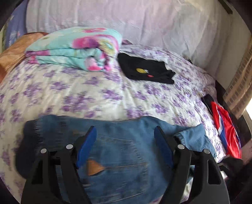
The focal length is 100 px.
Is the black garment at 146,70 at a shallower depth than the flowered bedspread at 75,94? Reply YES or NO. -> NO
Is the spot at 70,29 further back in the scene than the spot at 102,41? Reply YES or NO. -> YES
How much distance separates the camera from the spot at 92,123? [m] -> 0.154 m
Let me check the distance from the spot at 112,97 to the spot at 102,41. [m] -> 0.202 m
